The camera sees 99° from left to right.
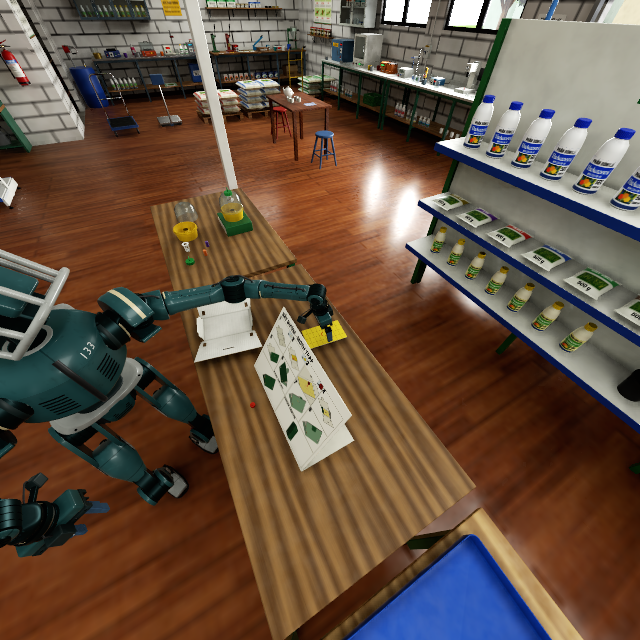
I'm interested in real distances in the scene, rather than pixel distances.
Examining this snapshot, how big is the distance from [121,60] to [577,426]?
10.519 meters

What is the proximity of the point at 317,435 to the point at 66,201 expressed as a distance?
15.955ft

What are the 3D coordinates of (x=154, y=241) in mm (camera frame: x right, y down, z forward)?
(-1875, -889, 3090)

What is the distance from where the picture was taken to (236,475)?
823 mm

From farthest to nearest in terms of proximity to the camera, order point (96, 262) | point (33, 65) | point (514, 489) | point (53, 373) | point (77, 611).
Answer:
point (33, 65)
point (96, 262)
point (514, 489)
point (77, 611)
point (53, 373)

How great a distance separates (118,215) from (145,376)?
336.2 cm

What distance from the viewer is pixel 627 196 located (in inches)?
42.84

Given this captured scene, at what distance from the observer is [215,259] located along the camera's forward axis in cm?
150.5

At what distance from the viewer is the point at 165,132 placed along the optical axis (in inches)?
220.73

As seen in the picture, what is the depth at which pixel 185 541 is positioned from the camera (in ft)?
4.545

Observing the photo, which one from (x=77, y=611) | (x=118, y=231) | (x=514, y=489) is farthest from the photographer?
(x=118, y=231)

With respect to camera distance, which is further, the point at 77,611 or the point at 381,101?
the point at 381,101

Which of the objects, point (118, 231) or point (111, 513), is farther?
point (118, 231)

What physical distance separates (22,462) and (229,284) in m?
1.864

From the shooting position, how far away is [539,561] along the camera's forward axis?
1352 millimetres

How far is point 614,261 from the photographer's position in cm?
133.6

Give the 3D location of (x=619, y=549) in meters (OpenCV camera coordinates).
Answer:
(1.522, 1.167, 1.386)

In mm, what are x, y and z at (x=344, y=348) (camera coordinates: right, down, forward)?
(101, 118, 1129)

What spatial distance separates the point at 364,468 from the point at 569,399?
1.938 meters

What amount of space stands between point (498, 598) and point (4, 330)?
1.288 metres

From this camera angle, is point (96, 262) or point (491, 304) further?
point (96, 262)

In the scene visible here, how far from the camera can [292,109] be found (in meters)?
4.142

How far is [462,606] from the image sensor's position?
68.9cm
